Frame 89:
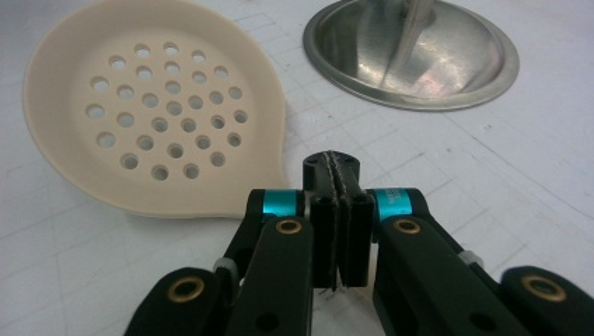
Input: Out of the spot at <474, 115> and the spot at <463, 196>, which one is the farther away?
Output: the spot at <474, 115>
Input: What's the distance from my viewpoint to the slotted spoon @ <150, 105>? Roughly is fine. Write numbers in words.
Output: one hundred thirty-eight millimetres
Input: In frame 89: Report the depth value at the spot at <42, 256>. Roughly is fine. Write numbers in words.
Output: one hundred twenty-four millimetres
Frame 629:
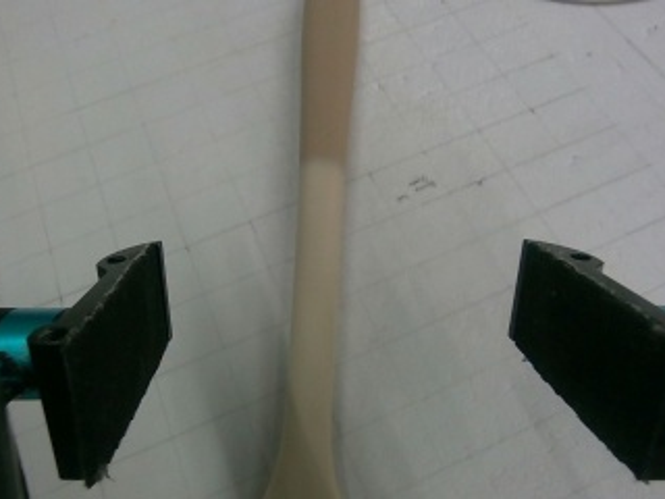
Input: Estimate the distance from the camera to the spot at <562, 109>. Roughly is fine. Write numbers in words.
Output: one hundred eighty-three millimetres
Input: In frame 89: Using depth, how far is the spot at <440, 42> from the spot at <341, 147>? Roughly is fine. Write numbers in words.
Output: one hundred seventeen millimetres
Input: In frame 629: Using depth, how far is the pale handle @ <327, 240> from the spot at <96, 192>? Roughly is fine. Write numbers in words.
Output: ninety millimetres
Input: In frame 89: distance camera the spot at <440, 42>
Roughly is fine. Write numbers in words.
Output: two hundred seven millimetres
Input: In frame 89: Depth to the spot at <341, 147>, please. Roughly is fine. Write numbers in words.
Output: one hundred fifty-seven millimetres
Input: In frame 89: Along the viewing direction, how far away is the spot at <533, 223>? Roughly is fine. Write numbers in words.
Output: one hundred thirty millimetres
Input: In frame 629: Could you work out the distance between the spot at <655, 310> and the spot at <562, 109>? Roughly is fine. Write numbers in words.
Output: one hundred thirty-three millimetres
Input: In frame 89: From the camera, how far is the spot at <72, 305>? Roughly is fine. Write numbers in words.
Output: one hundred twelve millimetres
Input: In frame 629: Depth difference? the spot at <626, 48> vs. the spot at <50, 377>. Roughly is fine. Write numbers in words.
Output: one hundred thirty-six millimetres
